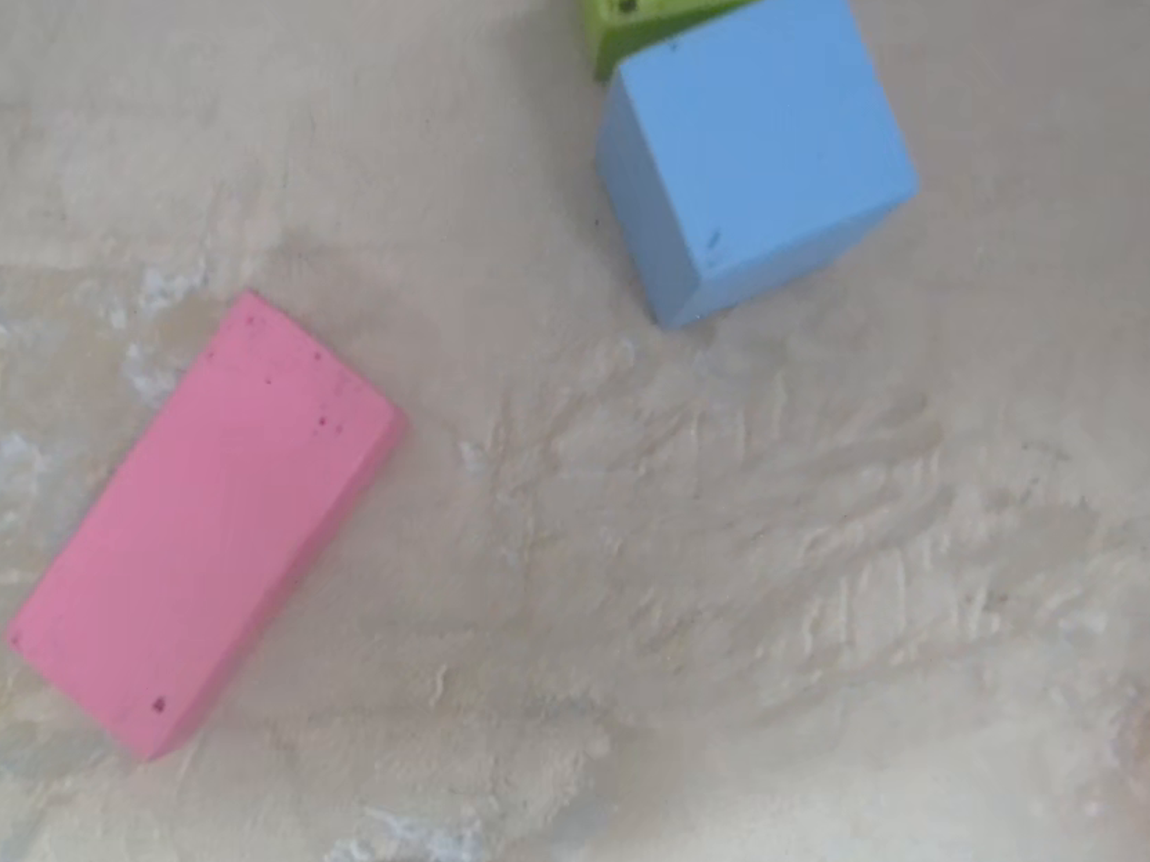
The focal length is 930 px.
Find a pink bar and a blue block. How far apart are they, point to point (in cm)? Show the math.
Pink bar: pixel (241, 480), depth ≈ 13.7 cm
Blue block: pixel (748, 147), depth ≈ 12.1 cm
Offset in the image plane ≈ 8.0 cm
Depth offset = 13.7 − 12.1 = 1.6 cm
Distance = √(offset in the image plane² + depth offset²) = √(8.0² + 1.6²) = 8.2 cm
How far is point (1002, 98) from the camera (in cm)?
15.0
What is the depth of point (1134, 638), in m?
0.14
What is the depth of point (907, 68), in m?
0.15
